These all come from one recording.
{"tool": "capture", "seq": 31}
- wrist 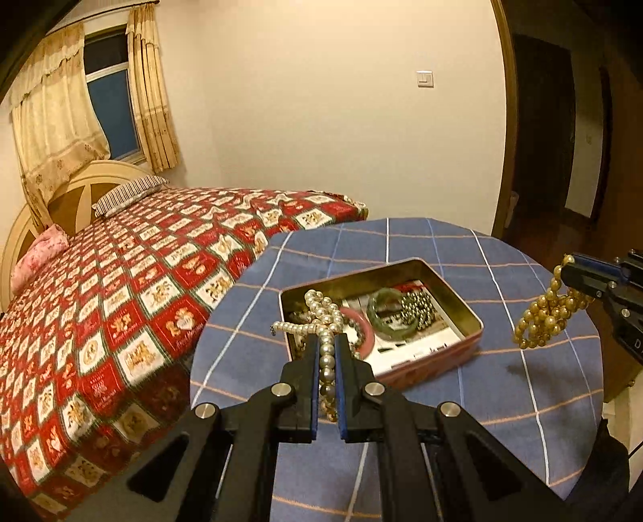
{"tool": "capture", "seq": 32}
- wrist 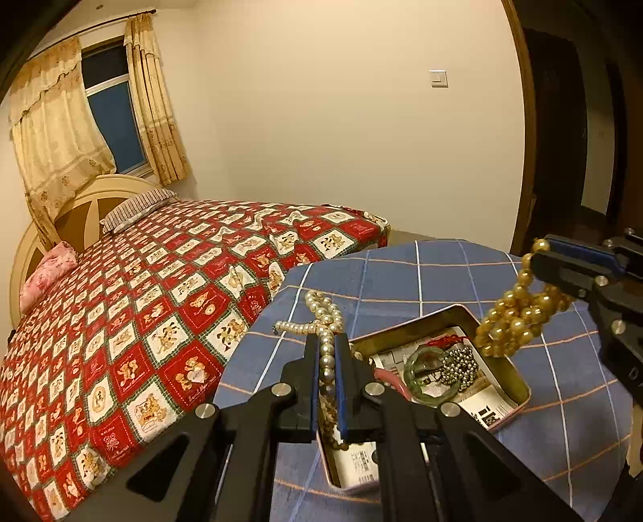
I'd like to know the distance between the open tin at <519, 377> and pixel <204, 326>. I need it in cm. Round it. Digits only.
45

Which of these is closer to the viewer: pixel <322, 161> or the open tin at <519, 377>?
open tin at <519, 377>

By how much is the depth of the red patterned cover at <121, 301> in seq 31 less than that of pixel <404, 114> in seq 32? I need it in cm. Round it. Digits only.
70

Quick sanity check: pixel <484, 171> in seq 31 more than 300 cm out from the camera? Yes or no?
no

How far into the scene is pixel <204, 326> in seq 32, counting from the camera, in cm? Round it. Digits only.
38

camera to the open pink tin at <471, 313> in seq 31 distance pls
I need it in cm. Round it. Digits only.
24

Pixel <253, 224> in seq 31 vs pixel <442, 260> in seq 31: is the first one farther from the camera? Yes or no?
yes

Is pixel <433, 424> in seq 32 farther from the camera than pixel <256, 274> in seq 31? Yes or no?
no

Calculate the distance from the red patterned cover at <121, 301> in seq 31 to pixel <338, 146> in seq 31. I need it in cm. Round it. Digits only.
152

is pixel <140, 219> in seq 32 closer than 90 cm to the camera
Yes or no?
no

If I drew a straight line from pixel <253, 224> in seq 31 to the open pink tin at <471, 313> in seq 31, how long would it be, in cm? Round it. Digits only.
49

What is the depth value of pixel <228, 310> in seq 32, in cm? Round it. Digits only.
40

